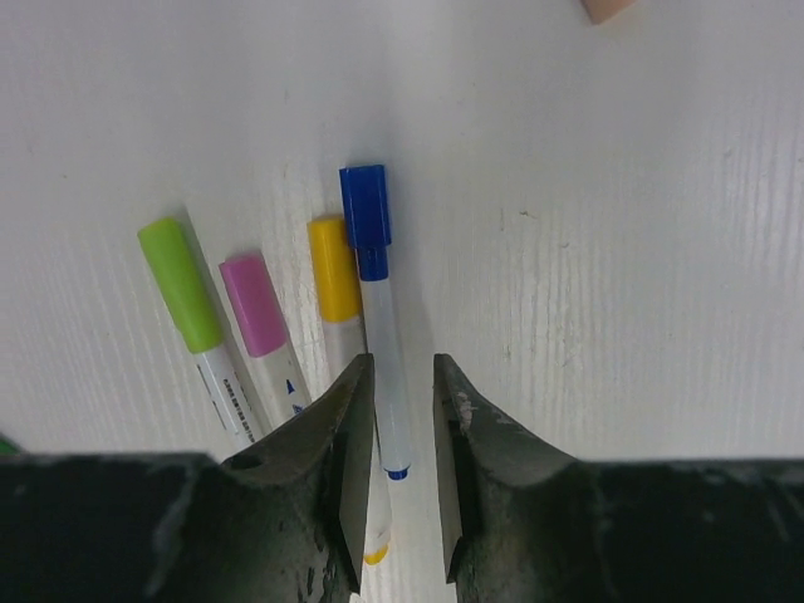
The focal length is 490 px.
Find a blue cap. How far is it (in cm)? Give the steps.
Pixel: (364, 195)
Endpoints: (361, 166), (373, 281)
Span in pixels = √((373 − 361)² + (281 − 166)²) = 116 px
True span ≈ 3.3 cm
Depth = focal length × true span ÷ span in pixels = 490 × 3.3 ÷ 116 = 13.9 cm
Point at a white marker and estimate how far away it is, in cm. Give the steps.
Pixel: (280, 383)
Endpoints: (245, 345), (286, 331)
Span in pixels = √((286 − 245)² + (345 − 331)²) = 43 px
True span ≈ 1.3 cm
Depth = focal length × true span ÷ span in pixels = 490 × 1.3 ÷ 43 = 14.8 cm
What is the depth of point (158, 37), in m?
0.137
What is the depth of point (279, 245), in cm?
15.3
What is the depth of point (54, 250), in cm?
15.4
